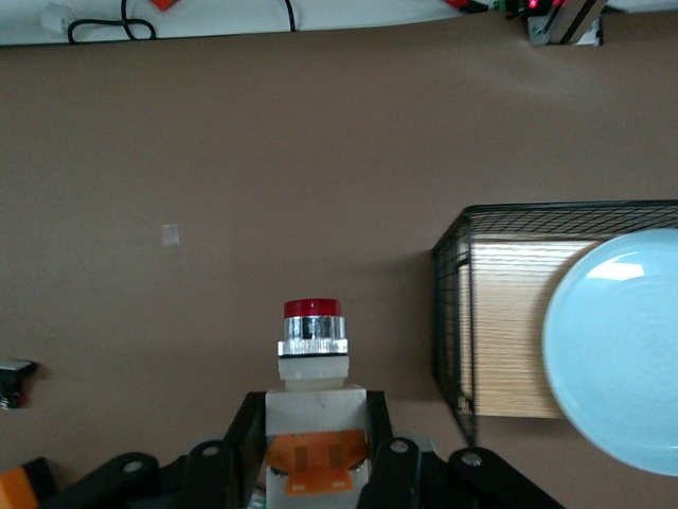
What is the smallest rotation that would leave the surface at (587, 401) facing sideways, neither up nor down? 68°
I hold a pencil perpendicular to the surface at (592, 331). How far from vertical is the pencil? 2°
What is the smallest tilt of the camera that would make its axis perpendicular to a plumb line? 81°
